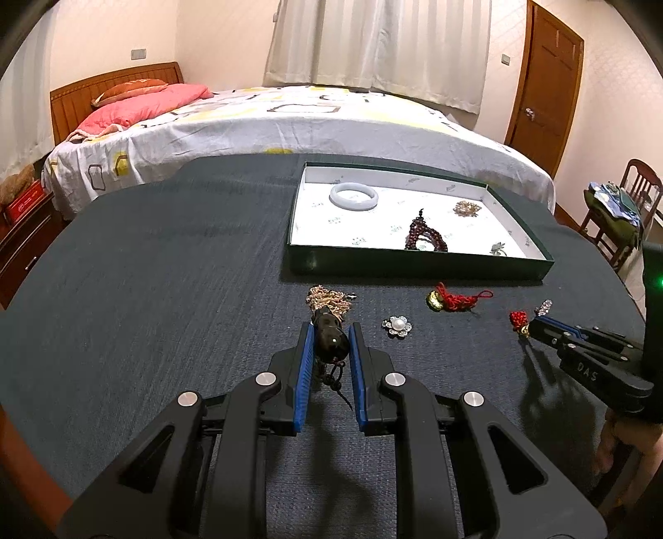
(1) If you stretched a string from the black gourd pendant seen at <328, 338> straight to the dark tablecloth seen at <166, 310>, how long would it be (inches)? Answer in a sentence.
Solution: The distance separating the black gourd pendant seen at <328, 338> and the dark tablecloth seen at <166, 310> is roughly 6.6 inches.
(2) What's the as-the-crow-flies distance from the spot at pixel <368, 465> to the pearl flower brooch seen at <397, 326> (inches)? Answer in a sentence.
Solution: The distance from the spot at pixel <368, 465> to the pearl flower brooch seen at <397, 326> is 4.4 inches.
(3) depth of the green tray seen at <415, 270>
Give it in inches. Answer in a sentence.
Solution: The distance from the camera to the green tray seen at <415, 270> is 9.3 inches.
(4) Is the spot at pixel <211, 190> set back farther from the camera than the spot at pixel <385, 337>?
Solution: Yes
(5) When you look at this picture and think about how far things are from the camera, which would you say is nearer, the pearl flower brooch seen at <397, 326> or the bed seen at <290, 125>? Answer in a sentence.
Solution: Checking the pearl flower brooch seen at <397, 326> against the bed seen at <290, 125>, the one with less depth is the pearl flower brooch.
(6) The gold bead seen at <517, 321>: how much farther than the black gourd pendant seen at <328, 338> (inches)? Answer in a sentence.
Solution: The additional distance from the camera to the gold bead seen at <517, 321>, beyond the black gourd pendant seen at <328, 338>, is 3.5 inches.
(7) How much further away from here is the spot at pixel <301, 109> than the dark tablecloth seen at <166, 310> (inches)? Answer in a sentence.
Solution: Taking the dark tablecloth seen at <166, 310> as the reference, the spot at pixel <301, 109> is farther away by 17.7 inches.
